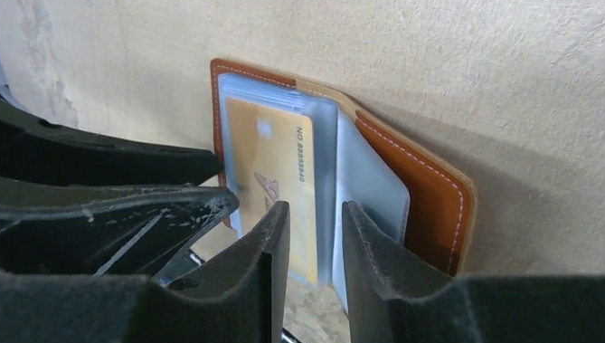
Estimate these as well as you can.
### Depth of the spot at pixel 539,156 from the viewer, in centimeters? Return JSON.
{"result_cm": 11.4}

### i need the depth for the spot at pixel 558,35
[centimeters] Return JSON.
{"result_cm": 10.0}

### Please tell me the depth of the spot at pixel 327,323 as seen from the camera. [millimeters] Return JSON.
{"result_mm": 224}

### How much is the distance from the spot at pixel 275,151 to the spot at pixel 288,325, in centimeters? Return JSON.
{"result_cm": 13.6}

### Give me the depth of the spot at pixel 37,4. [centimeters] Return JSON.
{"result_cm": 36.6}

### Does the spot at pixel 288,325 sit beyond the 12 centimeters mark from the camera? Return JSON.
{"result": true}

